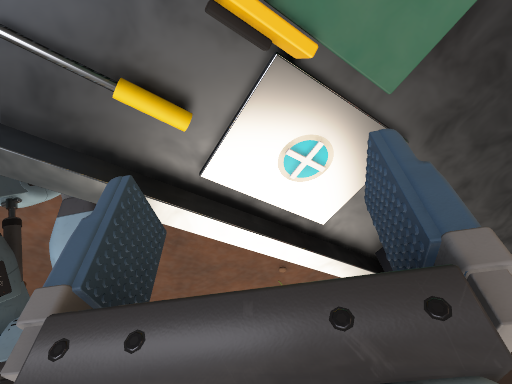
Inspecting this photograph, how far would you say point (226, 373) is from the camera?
0.183ft

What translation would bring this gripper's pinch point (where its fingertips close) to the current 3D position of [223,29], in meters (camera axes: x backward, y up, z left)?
(-0.133, 0.140, 0.028)

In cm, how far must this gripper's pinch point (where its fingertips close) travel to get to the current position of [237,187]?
24.3

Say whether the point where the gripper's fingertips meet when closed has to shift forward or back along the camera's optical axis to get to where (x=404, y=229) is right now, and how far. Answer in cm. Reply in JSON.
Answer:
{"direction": "back", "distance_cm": 4.2}

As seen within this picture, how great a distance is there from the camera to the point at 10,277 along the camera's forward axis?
76.3cm

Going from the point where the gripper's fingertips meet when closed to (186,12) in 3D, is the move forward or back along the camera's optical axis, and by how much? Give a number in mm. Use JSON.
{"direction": "forward", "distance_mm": 121}

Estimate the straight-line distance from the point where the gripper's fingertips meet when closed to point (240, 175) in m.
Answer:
0.232

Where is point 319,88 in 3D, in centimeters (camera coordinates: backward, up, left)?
(-30.3, 10.4, -6.4)

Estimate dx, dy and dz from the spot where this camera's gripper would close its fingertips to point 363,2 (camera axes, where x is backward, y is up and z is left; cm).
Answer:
(-6.8, 12.3, -7.2)

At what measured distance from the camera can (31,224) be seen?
4.832 feet

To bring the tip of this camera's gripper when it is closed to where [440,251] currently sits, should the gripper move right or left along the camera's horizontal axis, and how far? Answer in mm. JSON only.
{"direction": "right", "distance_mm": 48}

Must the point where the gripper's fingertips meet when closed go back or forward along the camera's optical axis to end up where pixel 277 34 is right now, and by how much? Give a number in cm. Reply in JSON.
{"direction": "forward", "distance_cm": 6.6}

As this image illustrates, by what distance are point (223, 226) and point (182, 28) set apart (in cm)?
22.0

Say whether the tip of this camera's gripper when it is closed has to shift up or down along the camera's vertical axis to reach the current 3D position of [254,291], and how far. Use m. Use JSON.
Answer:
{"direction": "down", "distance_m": 0.024}

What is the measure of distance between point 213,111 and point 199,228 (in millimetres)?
146

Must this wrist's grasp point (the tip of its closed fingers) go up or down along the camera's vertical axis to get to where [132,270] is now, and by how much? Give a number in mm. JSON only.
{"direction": "down", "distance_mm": 31}

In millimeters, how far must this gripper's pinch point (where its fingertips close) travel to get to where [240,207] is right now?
277

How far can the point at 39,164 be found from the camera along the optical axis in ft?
0.948

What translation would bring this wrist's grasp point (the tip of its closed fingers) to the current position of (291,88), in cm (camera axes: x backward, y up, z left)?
(-16.8, 10.1, -3.6)

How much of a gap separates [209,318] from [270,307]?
0.013 meters
